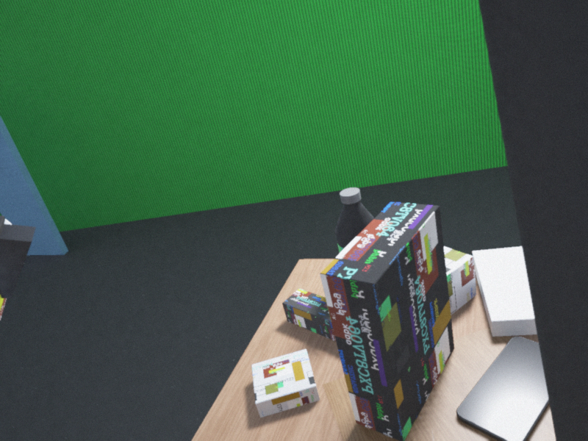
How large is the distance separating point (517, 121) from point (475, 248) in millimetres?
2164

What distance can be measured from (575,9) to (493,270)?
62.7cm

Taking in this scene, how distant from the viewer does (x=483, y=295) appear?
0.71 m

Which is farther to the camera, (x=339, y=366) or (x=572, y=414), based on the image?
(x=339, y=366)

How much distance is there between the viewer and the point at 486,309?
0.68 meters

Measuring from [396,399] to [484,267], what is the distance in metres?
0.33

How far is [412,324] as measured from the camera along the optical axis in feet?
1.73

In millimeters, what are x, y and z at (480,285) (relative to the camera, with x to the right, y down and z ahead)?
(290, 101, 734)

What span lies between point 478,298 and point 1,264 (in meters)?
0.64

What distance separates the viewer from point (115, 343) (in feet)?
7.20

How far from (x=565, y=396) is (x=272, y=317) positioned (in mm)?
586

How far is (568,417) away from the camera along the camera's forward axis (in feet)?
0.87

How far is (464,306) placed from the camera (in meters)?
0.72

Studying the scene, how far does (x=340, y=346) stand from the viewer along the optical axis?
1.712 feet

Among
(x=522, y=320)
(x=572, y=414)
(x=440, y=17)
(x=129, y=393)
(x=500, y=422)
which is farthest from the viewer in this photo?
(x=440, y=17)

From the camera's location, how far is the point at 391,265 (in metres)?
0.47

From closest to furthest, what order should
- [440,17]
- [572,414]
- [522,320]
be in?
1. [572,414]
2. [522,320]
3. [440,17]

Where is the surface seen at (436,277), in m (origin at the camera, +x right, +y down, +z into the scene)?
(0.173, 0.069, 0.570)

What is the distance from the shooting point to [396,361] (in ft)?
1.65

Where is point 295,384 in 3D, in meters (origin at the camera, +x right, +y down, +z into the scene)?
(0.001, 0.216, 0.623)

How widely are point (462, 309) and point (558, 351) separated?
490 millimetres

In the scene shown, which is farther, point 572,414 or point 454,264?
point 454,264
